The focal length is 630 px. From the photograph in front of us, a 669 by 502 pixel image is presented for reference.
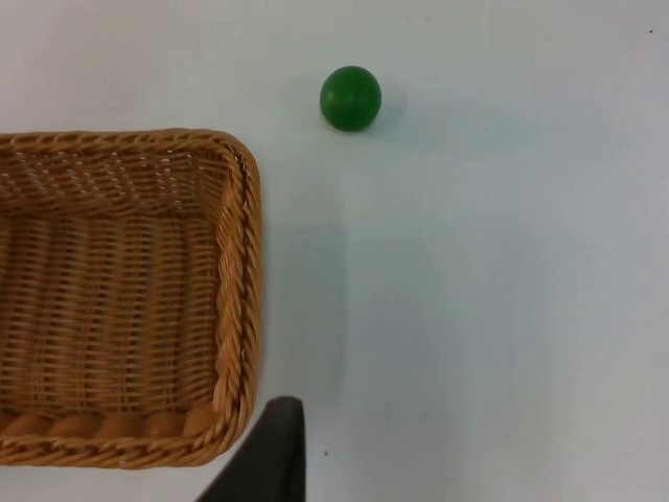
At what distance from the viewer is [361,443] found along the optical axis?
0.37 meters

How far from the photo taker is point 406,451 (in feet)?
1.22

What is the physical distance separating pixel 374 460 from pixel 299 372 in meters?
0.07

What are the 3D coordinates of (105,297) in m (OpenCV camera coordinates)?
(-0.141, 0.018, 0.397)

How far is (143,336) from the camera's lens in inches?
15.21

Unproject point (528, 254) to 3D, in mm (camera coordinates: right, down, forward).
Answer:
(129, -10, 424)

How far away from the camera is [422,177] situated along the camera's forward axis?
448 mm

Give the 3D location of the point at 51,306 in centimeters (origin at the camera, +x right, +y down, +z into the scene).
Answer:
(-17.2, 2.3, 39.3)

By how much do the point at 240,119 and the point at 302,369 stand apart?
0.635ft

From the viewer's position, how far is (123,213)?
0.42 metres

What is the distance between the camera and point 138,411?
36.8cm

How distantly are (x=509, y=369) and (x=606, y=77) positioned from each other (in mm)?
246

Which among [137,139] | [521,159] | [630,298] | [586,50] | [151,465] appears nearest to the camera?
[151,465]

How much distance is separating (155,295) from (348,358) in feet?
0.41

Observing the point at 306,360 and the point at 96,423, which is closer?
the point at 96,423

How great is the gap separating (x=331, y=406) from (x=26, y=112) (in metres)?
0.31

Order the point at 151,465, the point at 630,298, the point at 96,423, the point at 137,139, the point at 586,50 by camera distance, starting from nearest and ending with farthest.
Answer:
the point at 151,465, the point at 96,423, the point at 137,139, the point at 630,298, the point at 586,50

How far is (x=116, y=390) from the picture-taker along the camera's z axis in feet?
1.22

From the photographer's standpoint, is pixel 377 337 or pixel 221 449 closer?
pixel 221 449

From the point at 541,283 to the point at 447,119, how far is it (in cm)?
14.0

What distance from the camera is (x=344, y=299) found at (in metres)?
0.41

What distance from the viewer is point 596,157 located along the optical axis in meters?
0.46

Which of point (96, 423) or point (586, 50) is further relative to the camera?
point (586, 50)
